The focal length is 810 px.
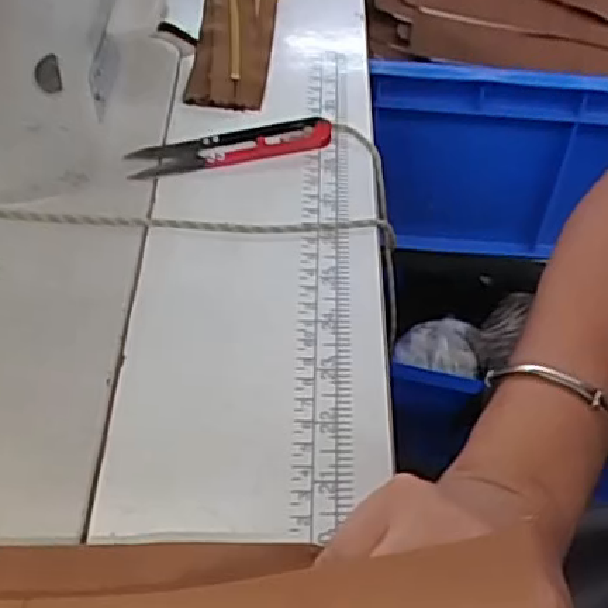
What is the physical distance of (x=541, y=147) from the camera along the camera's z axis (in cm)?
62.7

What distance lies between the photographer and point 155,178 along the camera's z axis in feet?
1.335

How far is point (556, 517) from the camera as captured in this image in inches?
12.07

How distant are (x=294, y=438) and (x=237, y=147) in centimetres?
16.9

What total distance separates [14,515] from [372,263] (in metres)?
0.181

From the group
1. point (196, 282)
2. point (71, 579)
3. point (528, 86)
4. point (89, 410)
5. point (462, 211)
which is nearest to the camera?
point (71, 579)

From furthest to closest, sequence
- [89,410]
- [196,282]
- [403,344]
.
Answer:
[403,344] → [196,282] → [89,410]

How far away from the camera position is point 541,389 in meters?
0.339

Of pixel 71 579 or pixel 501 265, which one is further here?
pixel 501 265

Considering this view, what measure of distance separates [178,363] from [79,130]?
0.420 feet

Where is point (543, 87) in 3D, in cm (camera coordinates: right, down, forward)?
(17.8, -16.1, 58.2)

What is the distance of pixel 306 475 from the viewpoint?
0.312m

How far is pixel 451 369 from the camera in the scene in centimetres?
88.4

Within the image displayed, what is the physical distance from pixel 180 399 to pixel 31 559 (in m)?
0.079

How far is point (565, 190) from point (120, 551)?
1.645 feet

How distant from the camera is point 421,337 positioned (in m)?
0.904

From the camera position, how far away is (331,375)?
34.0cm

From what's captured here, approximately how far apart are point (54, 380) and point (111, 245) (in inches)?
2.84

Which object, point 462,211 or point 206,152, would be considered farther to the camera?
point 462,211

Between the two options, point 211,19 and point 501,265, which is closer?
point 211,19

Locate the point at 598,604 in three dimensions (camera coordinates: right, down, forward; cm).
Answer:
(15.7, 15.9, 42.8)

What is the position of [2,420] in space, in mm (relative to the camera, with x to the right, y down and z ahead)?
(-118, 45, 328)

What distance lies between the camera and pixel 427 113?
60.8 cm
